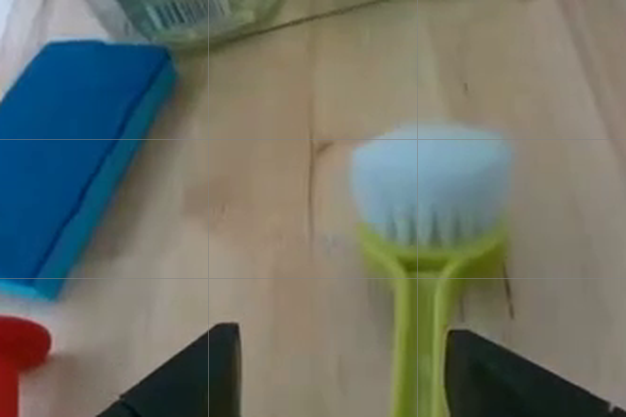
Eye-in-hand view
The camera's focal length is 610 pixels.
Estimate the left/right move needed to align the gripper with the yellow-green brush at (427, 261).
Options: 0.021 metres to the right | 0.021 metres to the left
0.021 metres to the right
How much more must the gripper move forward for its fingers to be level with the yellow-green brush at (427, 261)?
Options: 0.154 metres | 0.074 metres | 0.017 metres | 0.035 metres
0.035 metres
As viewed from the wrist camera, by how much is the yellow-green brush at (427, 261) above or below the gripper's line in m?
0.004 metres up
